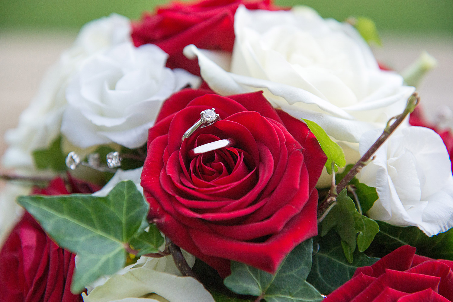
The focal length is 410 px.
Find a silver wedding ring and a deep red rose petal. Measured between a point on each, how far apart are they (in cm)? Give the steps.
Silver wedding ring: at (211, 147), depth: about 15.8 cm
Deep red rose petal: at (262, 250), depth: about 14.0 cm
Difference in the image plane: about 3.9 cm
Depth difference = 15.8 - 14.0 = 1.8 cm
Total distance = sqrt(difference in the image plane^2 + depth difference^2) = sqrt(3.9^2 + 1.8^2) = 4.3 cm
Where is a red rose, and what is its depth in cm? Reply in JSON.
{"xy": [232, 180], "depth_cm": 15.7}
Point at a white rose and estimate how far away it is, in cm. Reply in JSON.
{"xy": [306, 71], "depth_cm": 19.9}
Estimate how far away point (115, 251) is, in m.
0.147
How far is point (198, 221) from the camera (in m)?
0.152
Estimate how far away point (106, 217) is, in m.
0.154
